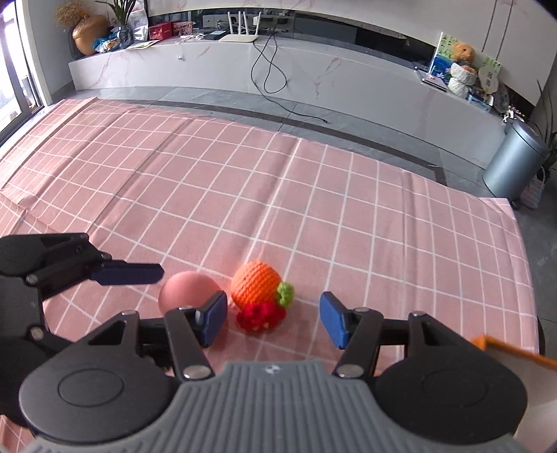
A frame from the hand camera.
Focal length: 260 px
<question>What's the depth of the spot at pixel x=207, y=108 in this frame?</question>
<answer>1.225 meters</answer>
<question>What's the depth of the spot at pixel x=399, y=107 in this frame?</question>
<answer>1.068 meters</answer>
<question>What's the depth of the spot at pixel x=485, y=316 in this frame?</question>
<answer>0.206 meters</answer>
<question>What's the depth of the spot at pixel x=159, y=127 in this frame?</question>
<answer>0.370 meters</answer>
